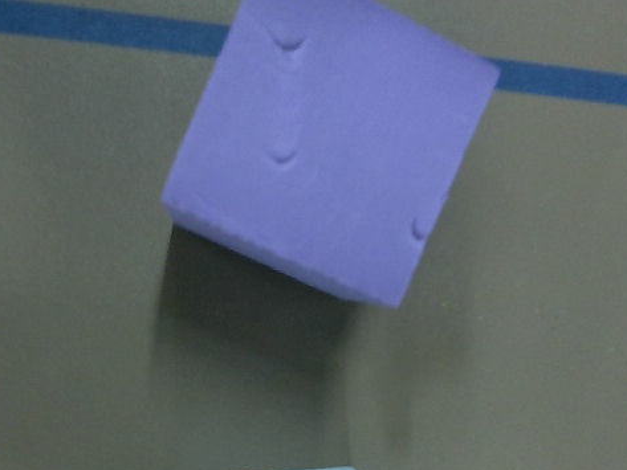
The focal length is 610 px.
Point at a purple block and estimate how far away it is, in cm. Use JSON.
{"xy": [332, 130], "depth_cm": 13.9}
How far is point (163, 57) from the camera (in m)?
0.192
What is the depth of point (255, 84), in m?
0.137
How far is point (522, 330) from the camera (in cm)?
21.2
